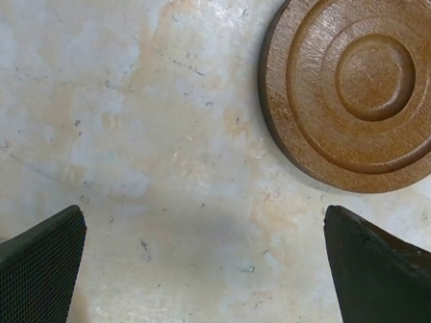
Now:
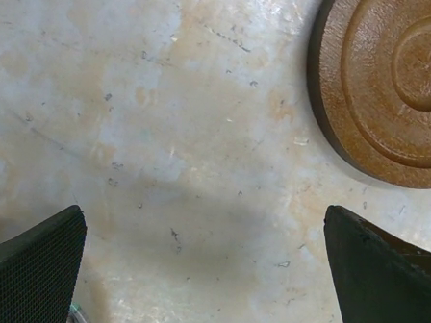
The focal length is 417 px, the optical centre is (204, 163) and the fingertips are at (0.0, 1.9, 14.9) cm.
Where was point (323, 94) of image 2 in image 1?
[271, 110]
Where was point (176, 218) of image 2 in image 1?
[145, 230]
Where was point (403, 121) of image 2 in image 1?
[352, 131]
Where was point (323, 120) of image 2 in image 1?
[274, 134]
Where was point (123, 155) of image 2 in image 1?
[93, 174]
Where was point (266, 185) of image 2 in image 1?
[227, 196]
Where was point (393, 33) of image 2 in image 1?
[336, 51]
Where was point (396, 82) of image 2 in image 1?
[343, 96]
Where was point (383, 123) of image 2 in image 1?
[332, 134]
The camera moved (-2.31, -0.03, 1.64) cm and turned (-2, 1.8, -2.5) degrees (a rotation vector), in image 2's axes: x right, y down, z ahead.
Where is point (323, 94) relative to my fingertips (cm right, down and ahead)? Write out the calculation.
Same point in image 1: (271, 110)
Lens distortion: small
Without the rotation = (271, 110) rotated by (2, -1.8, 2.5) degrees = (260, 98)
Shift in x = 260 - 323 = -63 px
Pixels from centre = 260 - 204 = 56 px
Depth = (focal length · move right - pixels from centre · move ahead) / shift = (417 · (-2.31) - 56 · 1.64) / (-63) = (-963.27 - 91.84) / (-63) = -1055.11 / (-63) = 16.7 cm
Right of the camera = (x - centre x) · depth / focal length = (323 - 204) · 16.7 / 417 = 4.8 cm
Down from the camera = (y - centre y) · depth / focal length = (94 - 163) · 16.7 / 417 = -2.8 cm
From the fingertips = (right, down, depth) - fingertips = (4.8, -2.8, 16.7) - (0.0, 1.9, 14.9) = (4.8, -4.7, 1.8) cm
Between the fingers? no
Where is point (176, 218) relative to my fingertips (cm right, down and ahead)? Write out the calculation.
Same point in image 1: (145, 230)
Lens distortion: small
Without the rotation = (145, 230) rotated by (2, -1.8, 2.5) degrees = (129, 213)
Shift in x = 129 - 176 = -47 px
Pixels from centre = 129 - 204 = -75 px
Depth = (focal length · move right - pixels from centre · move ahead) / shift = (417 · (-2.31) - (-75) · 1.64) / (-47) = (-963.27 - (-123)) / (-47) = -840.27 / (-47) = 17.9 cm
Right of the camera = (x - centre x) · depth / focal length = (176 - 204) · 17.9 / 417 = -1.2 cm
Down from the camera = (y - centre y) · depth / focal length = (218 - 163) · 17.9 / 417 = 2.4 cm
From the fingertips = (right, down, depth) - fingertips = (-1.2, 2.4, 17.9) - (0.0, 1.9, 14.9) = (-1.2, 0.5, 3.0) cm
Between the fingers? no
